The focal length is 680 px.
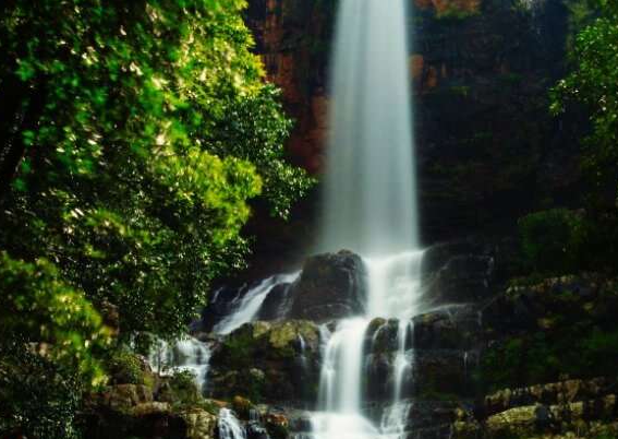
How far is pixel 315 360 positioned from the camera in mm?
26631

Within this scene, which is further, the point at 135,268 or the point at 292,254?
the point at 292,254

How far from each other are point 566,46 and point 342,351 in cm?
2527

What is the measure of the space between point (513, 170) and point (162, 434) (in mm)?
29133

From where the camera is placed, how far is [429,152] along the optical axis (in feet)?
139

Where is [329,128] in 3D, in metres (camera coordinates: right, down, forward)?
(1.35, -5.96, 44.25)

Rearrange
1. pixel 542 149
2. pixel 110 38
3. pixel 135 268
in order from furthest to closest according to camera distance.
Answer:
pixel 542 149 → pixel 135 268 → pixel 110 38

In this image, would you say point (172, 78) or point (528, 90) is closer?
point (172, 78)

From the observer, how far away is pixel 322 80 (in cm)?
4387

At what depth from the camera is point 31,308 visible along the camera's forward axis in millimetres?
5107

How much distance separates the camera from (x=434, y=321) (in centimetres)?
2688

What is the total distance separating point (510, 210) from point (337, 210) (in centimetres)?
1081

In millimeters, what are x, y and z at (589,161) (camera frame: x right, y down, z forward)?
(5188, -1082, 12617)

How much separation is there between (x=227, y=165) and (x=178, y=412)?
1263 centimetres

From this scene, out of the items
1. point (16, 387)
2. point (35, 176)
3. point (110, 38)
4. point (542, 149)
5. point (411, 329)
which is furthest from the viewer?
point (542, 149)

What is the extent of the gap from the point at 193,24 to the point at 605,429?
650 inches

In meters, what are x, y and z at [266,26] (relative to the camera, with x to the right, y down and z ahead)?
(-2.81, -12.74, 44.52)

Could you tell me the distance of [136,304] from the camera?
37.6 ft

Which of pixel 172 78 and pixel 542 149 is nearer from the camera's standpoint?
pixel 172 78

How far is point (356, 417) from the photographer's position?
24.0 meters

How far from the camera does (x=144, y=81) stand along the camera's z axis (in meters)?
4.86

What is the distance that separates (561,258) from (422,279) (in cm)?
911

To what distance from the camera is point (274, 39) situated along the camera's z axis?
44.3 m
